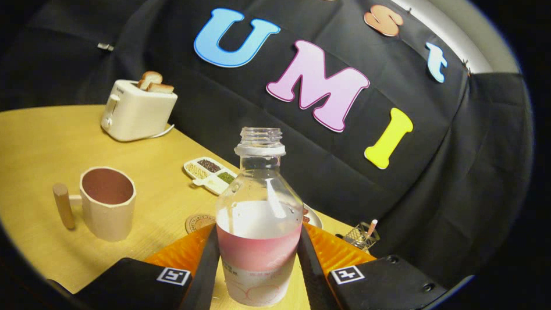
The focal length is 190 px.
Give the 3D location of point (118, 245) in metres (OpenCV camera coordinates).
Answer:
(-0.203, 0.143, 0.157)

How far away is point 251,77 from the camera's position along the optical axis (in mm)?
649

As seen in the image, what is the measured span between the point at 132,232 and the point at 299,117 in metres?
0.637

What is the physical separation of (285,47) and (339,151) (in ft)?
1.656

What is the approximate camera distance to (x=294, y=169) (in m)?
0.727

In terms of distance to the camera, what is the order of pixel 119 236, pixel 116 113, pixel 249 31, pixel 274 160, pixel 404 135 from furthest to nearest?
pixel 404 135, pixel 249 31, pixel 116 113, pixel 119 236, pixel 274 160

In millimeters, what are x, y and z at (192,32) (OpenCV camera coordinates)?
(-347, -607, 599)

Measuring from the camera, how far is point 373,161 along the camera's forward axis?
71.8 centimetres

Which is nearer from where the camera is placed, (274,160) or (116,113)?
(274,160)

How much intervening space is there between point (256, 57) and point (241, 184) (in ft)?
2.242

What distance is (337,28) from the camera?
0.593 m

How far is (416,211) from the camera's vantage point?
26.95 inches

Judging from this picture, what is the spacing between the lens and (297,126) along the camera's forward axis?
0.688 meters

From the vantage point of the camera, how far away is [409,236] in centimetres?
67.2

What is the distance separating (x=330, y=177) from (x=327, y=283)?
0.695m

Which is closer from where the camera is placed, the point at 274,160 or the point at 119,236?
the point at 274,160

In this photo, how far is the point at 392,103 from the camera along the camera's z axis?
663 mm
